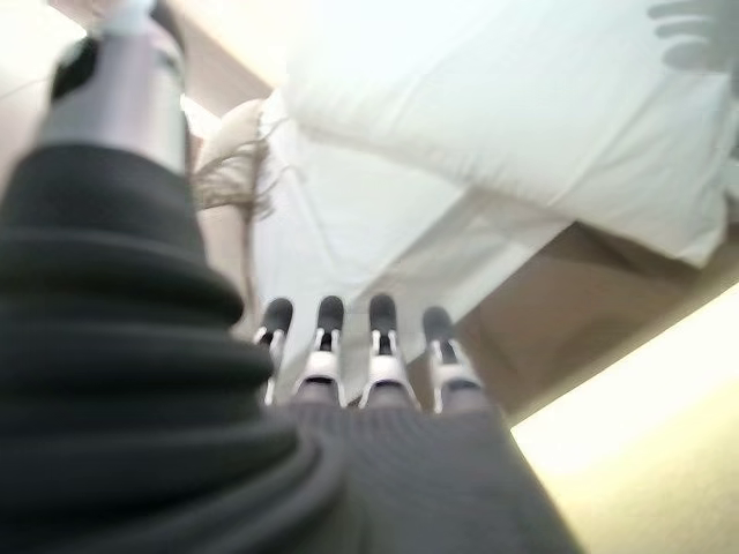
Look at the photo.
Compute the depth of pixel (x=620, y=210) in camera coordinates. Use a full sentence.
From the viewpoint of this photo, pixel (x=620, y=210) is 13.5 inches away.

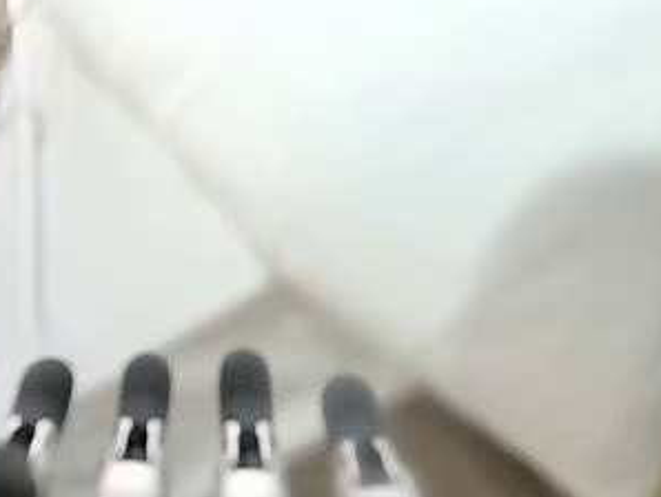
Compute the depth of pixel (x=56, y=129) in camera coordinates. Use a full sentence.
From the viewpoint of this photo, pixel (x=56, y=129) is 31.1 inches away.

